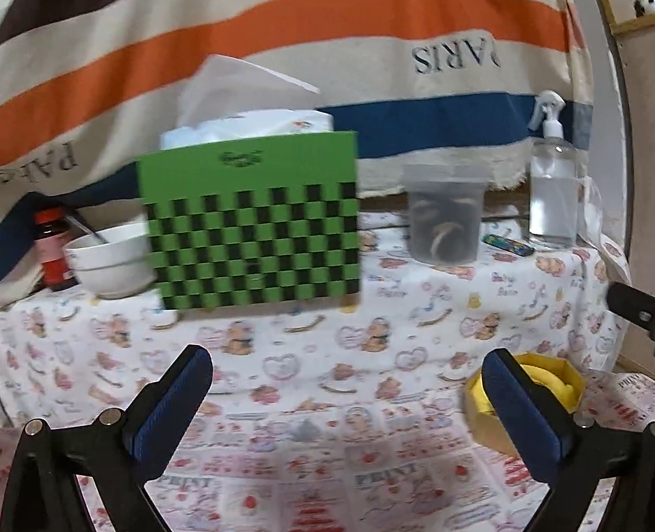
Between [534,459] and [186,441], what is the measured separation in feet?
1.024

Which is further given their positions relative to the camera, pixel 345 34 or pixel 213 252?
pixel 345 34

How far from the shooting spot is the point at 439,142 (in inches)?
13.76

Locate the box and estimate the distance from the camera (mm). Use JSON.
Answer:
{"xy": [569, 388], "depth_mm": 240}

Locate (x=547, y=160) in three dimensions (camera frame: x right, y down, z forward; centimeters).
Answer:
(28.3, -13.6, 32.8)

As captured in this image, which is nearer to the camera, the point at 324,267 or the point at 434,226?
the point at 324,267

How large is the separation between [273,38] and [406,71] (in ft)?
0.517

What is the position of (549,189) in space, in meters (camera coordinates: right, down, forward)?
(0.290, -0.099, 0.338)

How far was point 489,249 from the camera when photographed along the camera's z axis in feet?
1.179

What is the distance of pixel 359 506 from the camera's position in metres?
0.198

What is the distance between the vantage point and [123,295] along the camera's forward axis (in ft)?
0.901

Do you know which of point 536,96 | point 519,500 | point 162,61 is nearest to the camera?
point 519,500

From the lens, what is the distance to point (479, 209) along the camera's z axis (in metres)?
0.305

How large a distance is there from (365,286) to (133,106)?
1.042 ft

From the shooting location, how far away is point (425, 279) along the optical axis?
0.976ft

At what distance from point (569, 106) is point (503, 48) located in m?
0.114

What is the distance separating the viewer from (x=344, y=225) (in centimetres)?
24.8

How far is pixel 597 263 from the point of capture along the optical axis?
1.025ft
